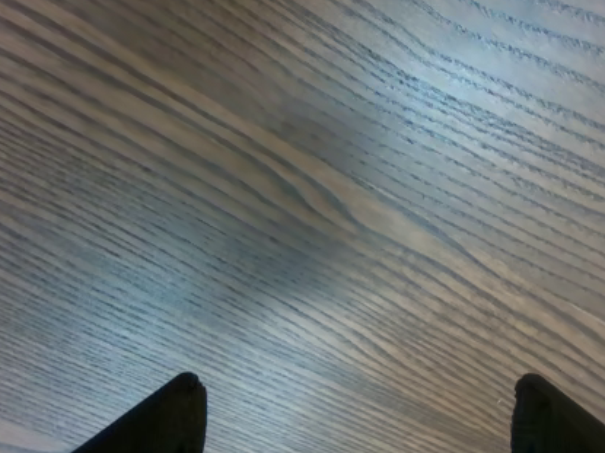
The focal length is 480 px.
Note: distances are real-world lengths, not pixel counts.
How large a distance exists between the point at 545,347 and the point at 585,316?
0.02 m

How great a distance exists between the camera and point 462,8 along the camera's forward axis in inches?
5.92

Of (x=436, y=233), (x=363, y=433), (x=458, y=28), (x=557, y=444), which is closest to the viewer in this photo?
(x=557, y=444)

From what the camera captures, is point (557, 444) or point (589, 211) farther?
point (589, 211)

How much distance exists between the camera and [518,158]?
16.6 centimetres

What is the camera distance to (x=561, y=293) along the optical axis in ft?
0.60

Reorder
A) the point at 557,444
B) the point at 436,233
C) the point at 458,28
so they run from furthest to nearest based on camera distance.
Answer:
1. the point at 436,233
2. the point at 458,28
3. the point at 557,444

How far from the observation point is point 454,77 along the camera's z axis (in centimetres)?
15.7

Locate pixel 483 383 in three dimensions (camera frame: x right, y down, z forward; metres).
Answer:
(0.080, 0.069, 0.200)

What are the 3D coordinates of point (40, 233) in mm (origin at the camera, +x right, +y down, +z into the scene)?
(-93, 3, 180)

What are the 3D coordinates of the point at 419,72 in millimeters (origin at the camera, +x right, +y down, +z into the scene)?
(40, -52, 157)

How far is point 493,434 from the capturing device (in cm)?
21.0

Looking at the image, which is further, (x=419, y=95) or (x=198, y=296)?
(x=198, y=296)

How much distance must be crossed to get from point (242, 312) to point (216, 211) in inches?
1.66

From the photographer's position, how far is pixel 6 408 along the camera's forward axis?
0.679ft

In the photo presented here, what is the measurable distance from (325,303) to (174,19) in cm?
11.3

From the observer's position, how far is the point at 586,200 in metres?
0.17

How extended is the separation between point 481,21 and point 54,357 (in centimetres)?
20.3

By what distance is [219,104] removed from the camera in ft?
0.53

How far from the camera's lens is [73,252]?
0.598 feet

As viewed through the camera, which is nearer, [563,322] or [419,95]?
[419,95]

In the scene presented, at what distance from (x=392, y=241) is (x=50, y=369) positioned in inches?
5.76
